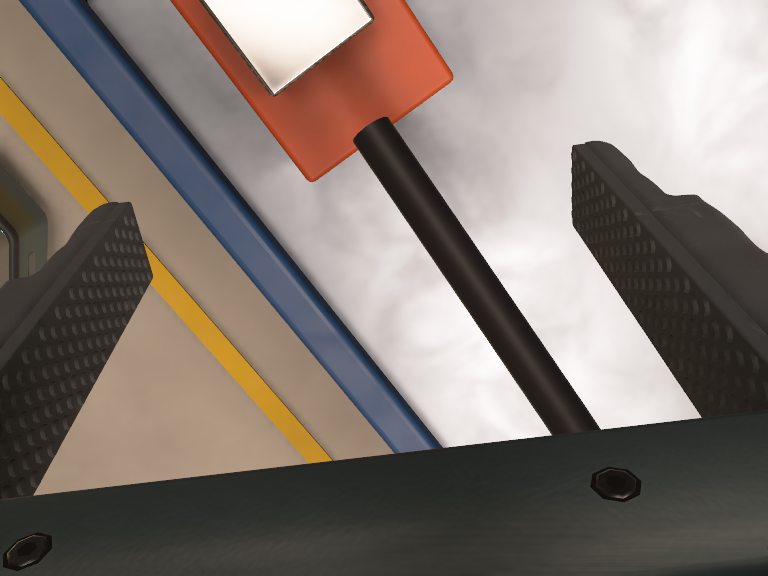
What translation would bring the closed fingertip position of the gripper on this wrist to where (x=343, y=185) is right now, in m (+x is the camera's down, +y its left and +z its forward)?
(-0.034, 0.014, 0.187)

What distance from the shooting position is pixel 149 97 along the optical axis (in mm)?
359

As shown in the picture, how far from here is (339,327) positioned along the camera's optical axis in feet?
1.327

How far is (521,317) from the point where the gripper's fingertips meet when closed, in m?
0.089

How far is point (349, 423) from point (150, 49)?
110.4cm

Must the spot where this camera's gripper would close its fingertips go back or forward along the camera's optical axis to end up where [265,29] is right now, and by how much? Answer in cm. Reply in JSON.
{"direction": "forward", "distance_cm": 7.0}

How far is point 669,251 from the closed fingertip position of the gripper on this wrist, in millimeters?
94

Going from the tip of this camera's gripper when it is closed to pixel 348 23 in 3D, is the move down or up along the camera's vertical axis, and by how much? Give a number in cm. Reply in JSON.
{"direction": "up", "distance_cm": 7.9}

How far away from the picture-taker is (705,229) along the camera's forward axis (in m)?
0.142

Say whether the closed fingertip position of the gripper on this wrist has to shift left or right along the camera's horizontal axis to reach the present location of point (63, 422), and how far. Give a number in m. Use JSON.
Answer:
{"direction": "left", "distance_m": 0.057}

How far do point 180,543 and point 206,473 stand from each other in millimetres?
1437

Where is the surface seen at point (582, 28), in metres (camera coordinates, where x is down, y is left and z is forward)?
(-0.131, -0.100, 0.371)

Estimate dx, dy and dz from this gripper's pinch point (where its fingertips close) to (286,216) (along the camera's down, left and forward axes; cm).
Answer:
(-1.8, 4.5, 19.2)

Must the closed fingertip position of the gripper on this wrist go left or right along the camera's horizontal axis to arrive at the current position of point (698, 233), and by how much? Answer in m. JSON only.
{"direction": "right", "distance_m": 0.068}

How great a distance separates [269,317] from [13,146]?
0.508 meters

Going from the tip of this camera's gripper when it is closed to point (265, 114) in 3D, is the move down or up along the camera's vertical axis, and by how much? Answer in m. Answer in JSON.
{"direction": "up", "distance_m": 0.055}

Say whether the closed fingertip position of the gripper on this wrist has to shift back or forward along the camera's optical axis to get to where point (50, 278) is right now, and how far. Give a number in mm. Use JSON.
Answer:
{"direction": "back", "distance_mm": 47}

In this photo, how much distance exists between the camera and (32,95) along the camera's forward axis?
1188mm

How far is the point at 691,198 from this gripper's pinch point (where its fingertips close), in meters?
0.089

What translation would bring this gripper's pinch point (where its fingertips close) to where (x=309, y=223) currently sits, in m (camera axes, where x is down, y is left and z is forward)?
(-0.014, 0.032, 0.193)
